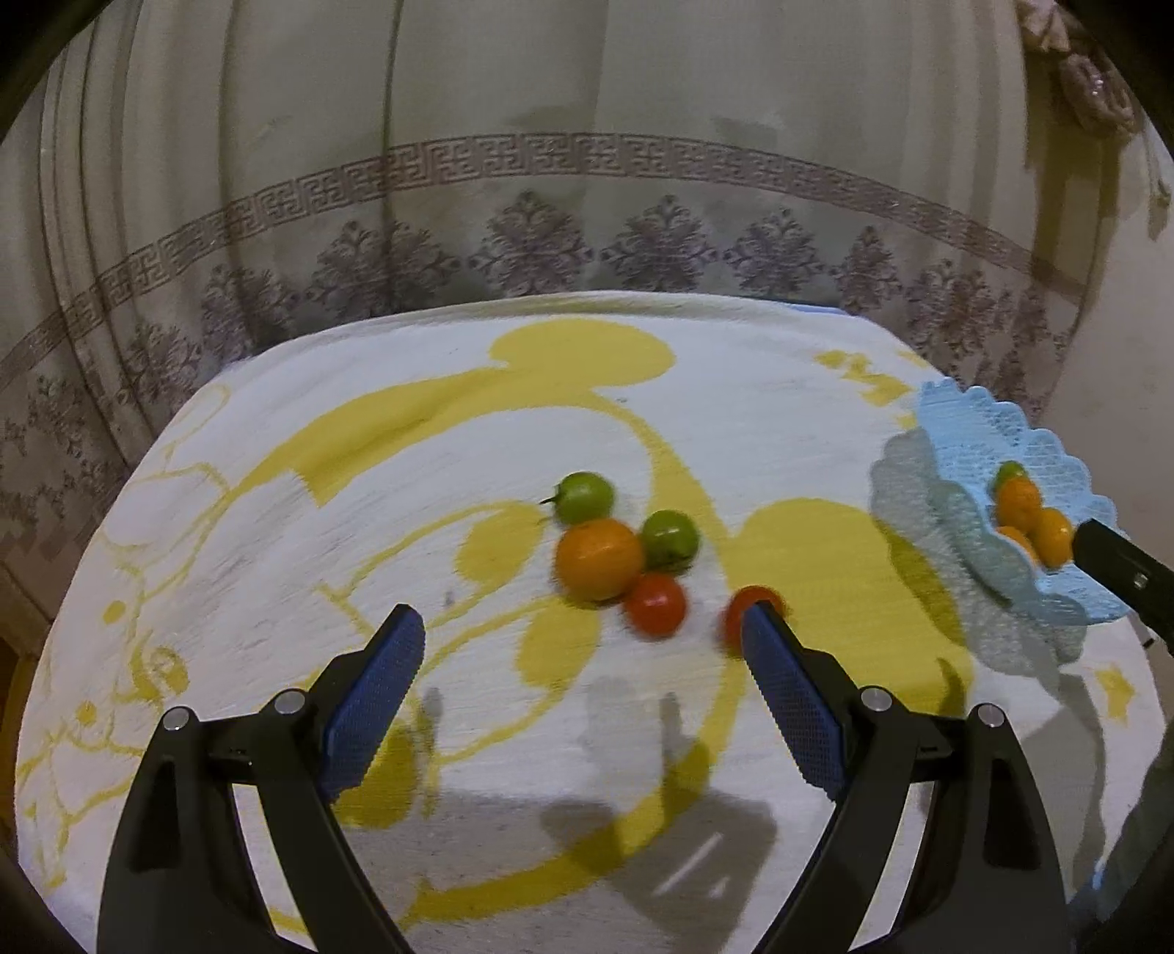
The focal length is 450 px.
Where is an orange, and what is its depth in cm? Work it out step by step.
Pixel: (596, 555)
Edge pixels: (555, 574), (640, 546)
Size in pixels = sqrt((640 - 555)**2 + (574 - 546)**2) = 89 px
Physical size ~ 3.8 cm
Depth = focal length * physical size / size in pixels = 450 * 3.8 / 89 = 19.2 cm
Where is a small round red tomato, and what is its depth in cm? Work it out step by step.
Pixel: (654, 604)
Edge pixels: (638, 631), (674, 579)
Size in pixels = sqrt((674 - 638)**2 + (631 - 579)**2) = 63 px
Physical size ~ 2.7 cm
Depth = focal length * physical size / size in pixels = 450 * 2.7 / 63 = 19.3 cm
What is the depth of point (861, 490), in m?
0.24
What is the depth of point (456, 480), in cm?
25.3
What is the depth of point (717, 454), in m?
0.27
